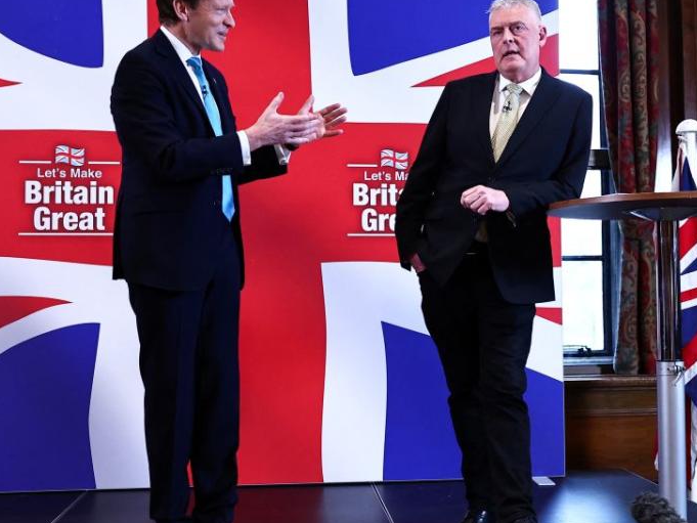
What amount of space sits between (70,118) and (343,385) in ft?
4.76

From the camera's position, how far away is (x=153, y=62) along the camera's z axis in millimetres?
2175

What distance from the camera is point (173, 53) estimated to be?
7.36 feet

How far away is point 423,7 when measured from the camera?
3.47 meters

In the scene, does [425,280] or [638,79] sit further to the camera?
[638,79]

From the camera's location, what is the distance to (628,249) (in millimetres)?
3859

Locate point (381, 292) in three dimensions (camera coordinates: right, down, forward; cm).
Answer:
(13, 12, 337)

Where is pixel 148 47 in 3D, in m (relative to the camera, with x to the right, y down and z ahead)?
(-0.51, -0.55, 2.22)

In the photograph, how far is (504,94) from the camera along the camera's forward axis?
7.82 feet

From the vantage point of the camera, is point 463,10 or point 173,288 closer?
point 173,288

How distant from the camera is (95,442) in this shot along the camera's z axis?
319cm

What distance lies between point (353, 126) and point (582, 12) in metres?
1.54

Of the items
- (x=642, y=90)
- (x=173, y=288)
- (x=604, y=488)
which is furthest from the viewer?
(x=642, y=90)

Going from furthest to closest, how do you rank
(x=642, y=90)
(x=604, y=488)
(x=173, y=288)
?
(x=642, y=90), (x=604, y=488), (x=173, y=288)

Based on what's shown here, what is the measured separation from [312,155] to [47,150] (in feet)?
3.29

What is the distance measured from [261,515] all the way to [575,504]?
41.4 inches

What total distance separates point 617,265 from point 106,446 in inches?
93.4

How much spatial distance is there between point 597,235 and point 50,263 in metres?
2.52

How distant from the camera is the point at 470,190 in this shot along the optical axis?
2111 mm

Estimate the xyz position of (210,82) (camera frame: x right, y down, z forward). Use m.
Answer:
(-0.38, -0.49, 2.38)

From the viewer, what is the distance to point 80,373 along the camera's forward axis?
3.19 m

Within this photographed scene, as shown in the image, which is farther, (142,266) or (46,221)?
(46,221)

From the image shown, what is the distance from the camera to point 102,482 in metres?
3.19
